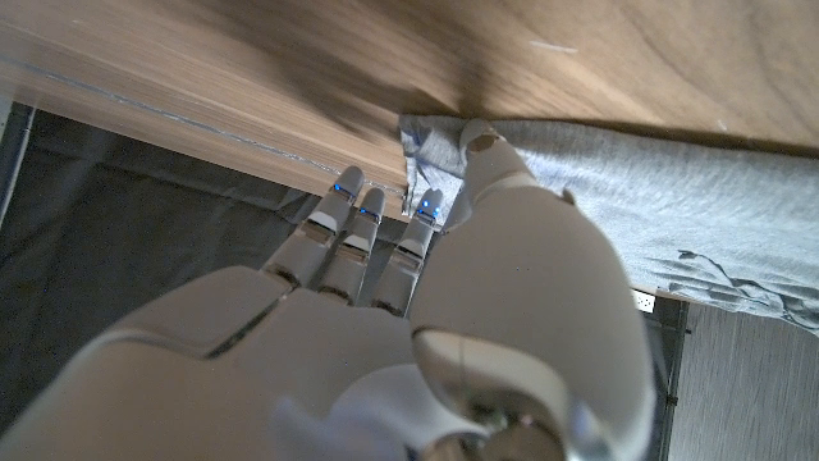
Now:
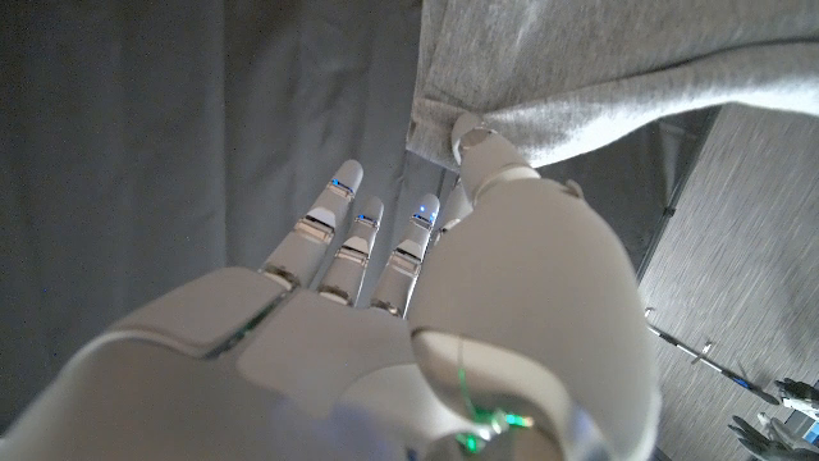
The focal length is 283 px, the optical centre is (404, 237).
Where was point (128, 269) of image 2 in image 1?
out of view
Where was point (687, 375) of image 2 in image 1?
out of view
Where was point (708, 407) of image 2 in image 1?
out of view
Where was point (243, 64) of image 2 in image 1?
hidden
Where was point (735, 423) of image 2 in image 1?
out of view
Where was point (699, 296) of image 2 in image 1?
out of view
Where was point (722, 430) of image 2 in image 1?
out of view
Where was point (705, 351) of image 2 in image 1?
out of view
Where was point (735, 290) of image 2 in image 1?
out of view
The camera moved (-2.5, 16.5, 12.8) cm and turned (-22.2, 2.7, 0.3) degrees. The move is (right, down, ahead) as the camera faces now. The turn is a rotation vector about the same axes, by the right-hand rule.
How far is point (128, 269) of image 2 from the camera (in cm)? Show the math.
Match in image 1: out of view, so can't triangulate
Estimated depth ~ 44.0 cm
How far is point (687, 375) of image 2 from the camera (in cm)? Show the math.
Match in image 1: out of view, so can't triangulate
Estimated depth ~ 159.6 cm
